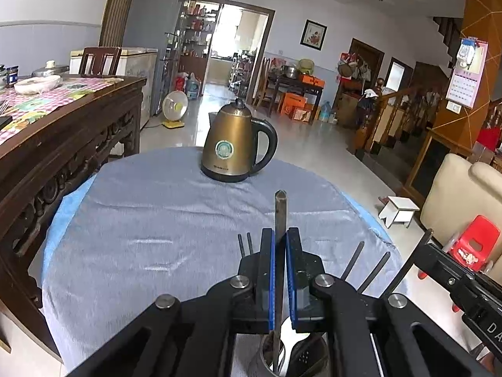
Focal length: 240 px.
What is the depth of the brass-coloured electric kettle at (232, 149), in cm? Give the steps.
Actual span ≈ 21.9 cm
Edge pixels: (209, 177), (258, 118)
Span in the image = √((258 - 209)² + (177 - 118)²) = 77 px
Distance = focal length × actual span / span in the image = 240 × 21.9 / 77 = 68.3 cm
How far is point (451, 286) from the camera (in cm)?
11.6
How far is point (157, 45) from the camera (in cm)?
233.3
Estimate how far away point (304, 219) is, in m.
0.616
